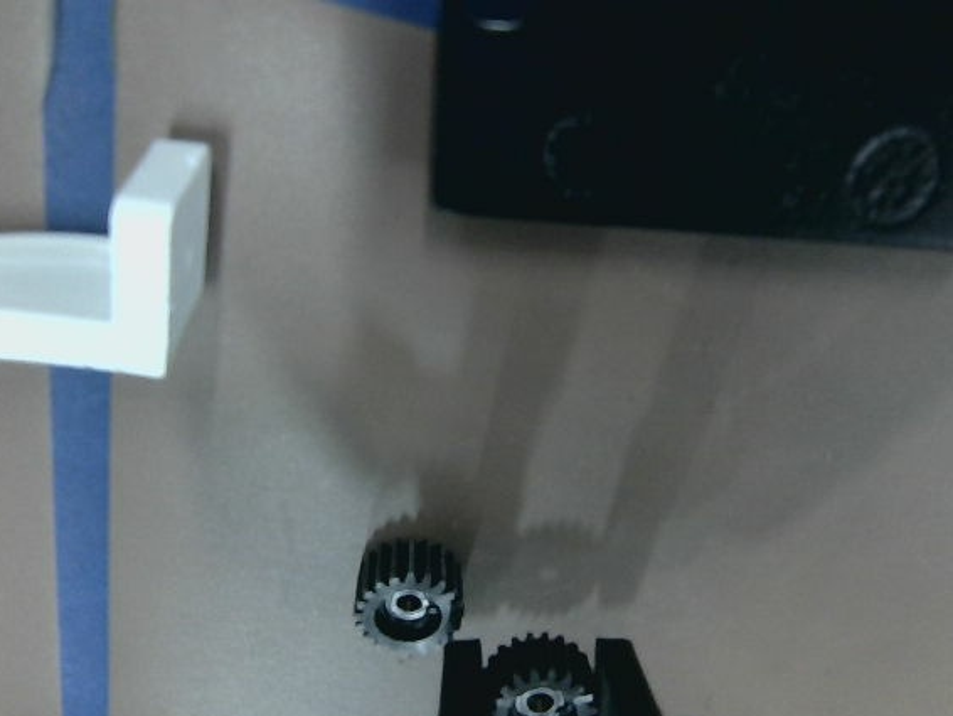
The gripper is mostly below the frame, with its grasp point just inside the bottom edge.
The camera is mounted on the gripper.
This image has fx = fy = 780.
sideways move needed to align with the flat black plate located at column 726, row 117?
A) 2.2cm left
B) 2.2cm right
B

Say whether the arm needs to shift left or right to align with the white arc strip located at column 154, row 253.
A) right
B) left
B

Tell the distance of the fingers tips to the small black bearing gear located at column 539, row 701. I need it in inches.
0.4in.

